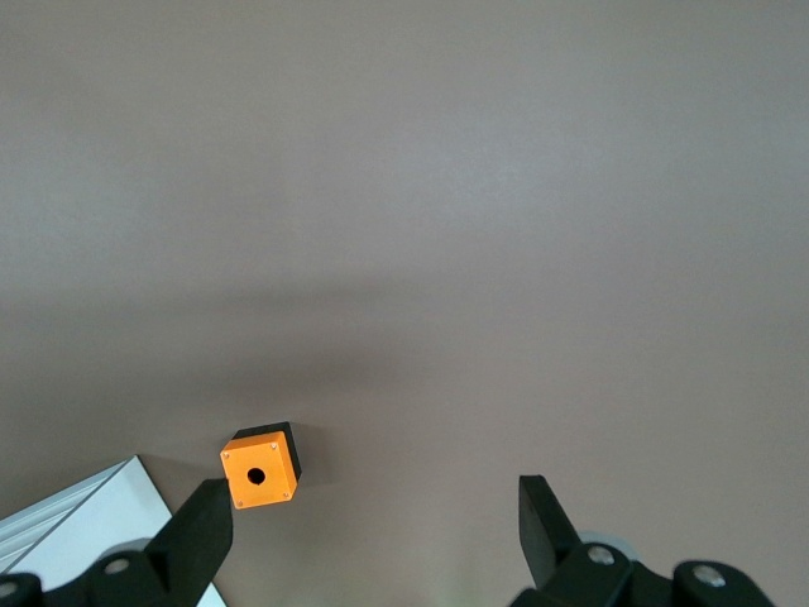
How far is the orange box near 259,458 from where the picture was taken?
Around 598 mm.
I'm curious how wide the orange box near 259,458 is.
About 89 mm, judging by the image.
